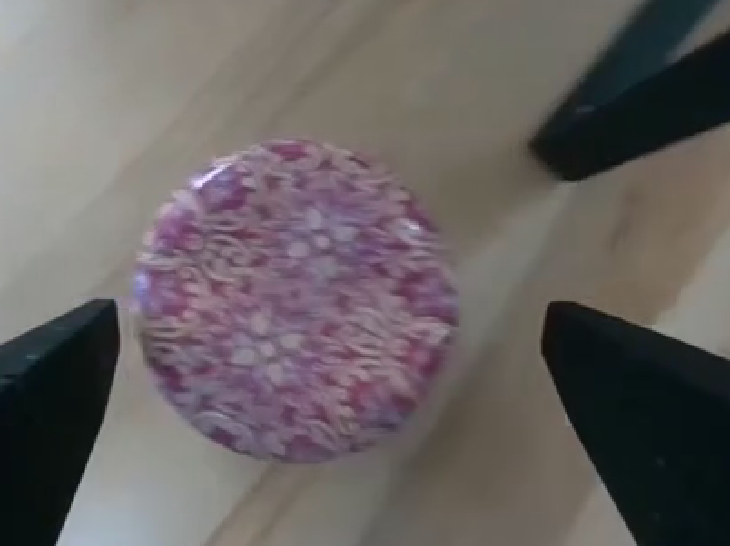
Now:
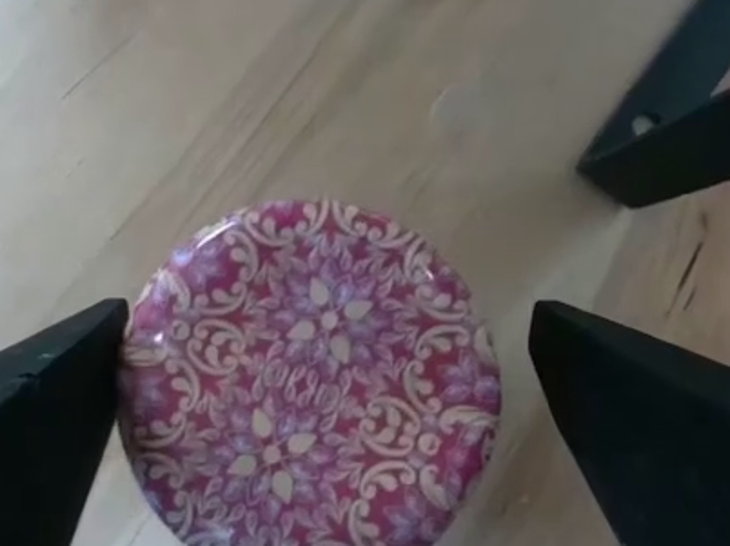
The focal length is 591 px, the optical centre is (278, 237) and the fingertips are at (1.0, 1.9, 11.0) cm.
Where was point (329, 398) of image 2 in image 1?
[318, 305]
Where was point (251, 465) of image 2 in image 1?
[250, 356]
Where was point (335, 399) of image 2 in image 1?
[322, 307]
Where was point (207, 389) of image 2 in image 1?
[215, 292]
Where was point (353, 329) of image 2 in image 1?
[340, 249]
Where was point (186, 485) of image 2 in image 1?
[193, 371]
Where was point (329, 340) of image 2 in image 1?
[319, 258]
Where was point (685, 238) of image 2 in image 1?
[613, 211]
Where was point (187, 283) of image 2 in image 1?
[204, 202]
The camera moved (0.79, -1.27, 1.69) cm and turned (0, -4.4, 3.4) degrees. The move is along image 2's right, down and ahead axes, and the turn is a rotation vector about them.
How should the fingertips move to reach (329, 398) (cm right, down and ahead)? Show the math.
Same point in image 1: (318, 305)
Lens distortion: small
Without the rotation = (318, 305) rotated by (0, 4.4, -3.4) degrees = (368, 302)
Disparity in y = 302 - 398 = -96 px
Pixels from centre = 302 - 237 = 65 px
Depth = (focal length * move down - pixels from centre * move ahead) / disparity = (591 * (-1.27) - 65 * 1.69) / (-96) = (-750.57 - 109.85) / (-96) = -860.42 / (-96) = 9.0 cm
Right of the camera = (x - centre x) * depth / focal length = (329 - 278) * 9.0 / 591 = 0.8 cm
Down from the camera = (y - centre y) * depth / focal length = (398 - 237) * 9.0 / 591 = 2.5 cm
From the fingertips = (right, down, depth) - fingertips = (0.8, 2.5, 9.0) - (1.0, 1.9, 11.0) = (-0.2, 0.6, -2.0) cm
Would closing now pinch that exact spot? yes
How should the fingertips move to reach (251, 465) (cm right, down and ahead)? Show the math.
Same point in image 1: (250, 356)
Lens distortion: small
Without the rotation = (250, 356) rotated by (0, 4.4, -3.4) degrees = (302, 356)
Disparity in y = 356 - 465 = -109 px
Pixels from centre = 356 - 237 = 119 px
Depth = (focal length * move down - pixels from centre * move ahead) / disparity = (591 * (-1.27) - 119 * 1.69) / (-109) = (-750.57 - 201.11) / (-109) = -951.68 / (-109) = 8.7 cm
Right of the camera = (x - centre x) * depth / focal length = (251 - 278) * 8.7 / 591 = -0.4 cm
Down from the camera = (y - centre y) * depth / focal length = (465 - 237) * 8.7 / 591 = 3.4 cm
From the fingertips = (right, down, depth) - fingertips = (-0.4, 3.4, 8.7) - (1.0, 1.9, 11.0) = (-1.4, 1.5, -2.3) cm
Would closing now pinch that exact spot? maybe
